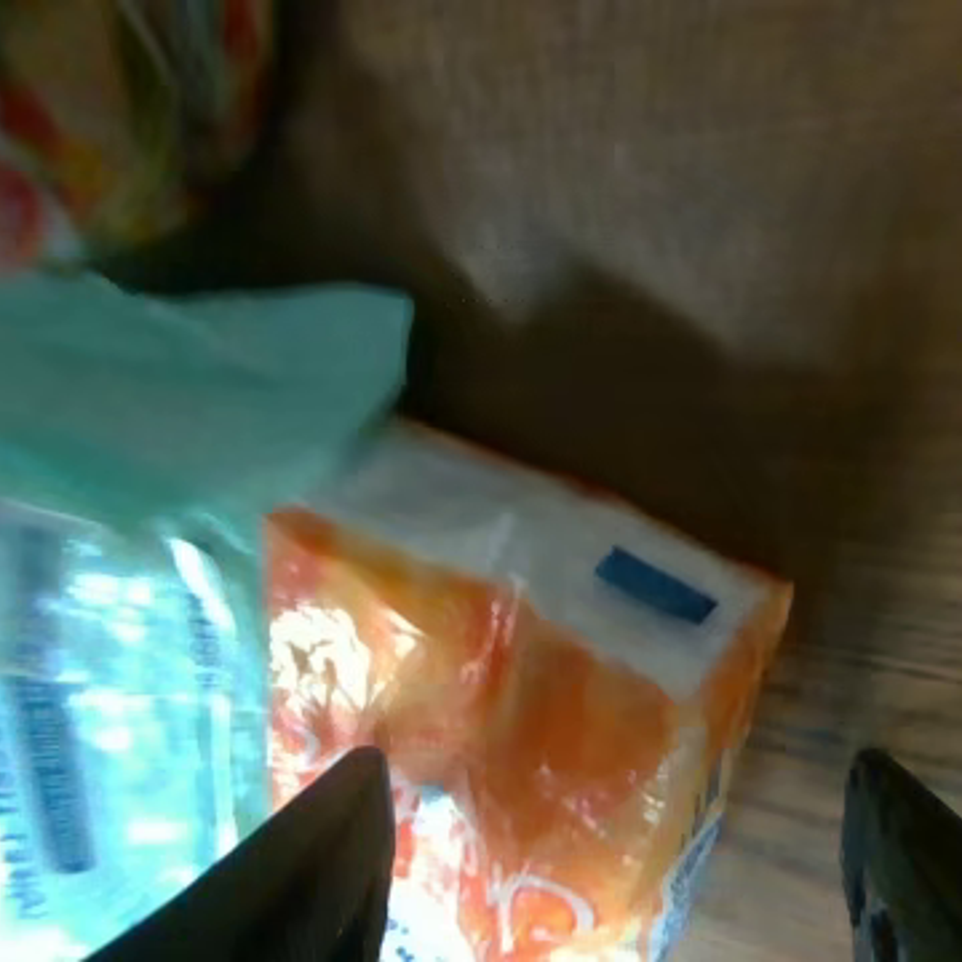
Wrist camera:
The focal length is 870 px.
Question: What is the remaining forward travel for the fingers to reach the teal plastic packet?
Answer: 16 mm forward.

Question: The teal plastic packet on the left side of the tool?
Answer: Yes.

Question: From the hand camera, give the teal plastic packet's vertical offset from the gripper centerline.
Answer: Roughly 36 mm up.

